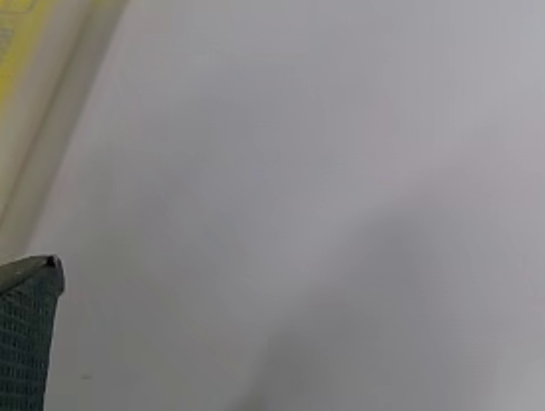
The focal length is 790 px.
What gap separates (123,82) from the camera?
0.545 ft

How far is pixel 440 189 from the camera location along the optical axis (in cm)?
15.8

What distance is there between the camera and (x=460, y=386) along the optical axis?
133mm

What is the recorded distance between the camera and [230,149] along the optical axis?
0.159 m

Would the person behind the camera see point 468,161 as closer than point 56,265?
No

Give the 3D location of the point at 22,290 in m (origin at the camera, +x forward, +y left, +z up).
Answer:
(0.087, 0.028, -0.010)

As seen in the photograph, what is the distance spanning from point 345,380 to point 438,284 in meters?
0.027

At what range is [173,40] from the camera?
6.89 inches

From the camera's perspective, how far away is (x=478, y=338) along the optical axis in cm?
13.8

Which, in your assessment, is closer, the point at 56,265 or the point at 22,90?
the point at 56,265

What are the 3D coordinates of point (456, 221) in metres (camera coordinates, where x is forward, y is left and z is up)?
(0.153, -0.036, -0.003)

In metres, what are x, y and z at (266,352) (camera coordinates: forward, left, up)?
(0.134, 0.001, -0.025)

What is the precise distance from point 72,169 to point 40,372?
0.066 m

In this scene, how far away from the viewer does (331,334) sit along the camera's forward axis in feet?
0.449

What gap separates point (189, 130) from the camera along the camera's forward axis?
0.160 metres

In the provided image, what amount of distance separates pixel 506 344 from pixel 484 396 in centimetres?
1.1

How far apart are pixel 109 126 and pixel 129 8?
0.115 ft

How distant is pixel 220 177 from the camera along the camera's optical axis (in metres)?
0.154

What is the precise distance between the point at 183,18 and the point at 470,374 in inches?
3.95
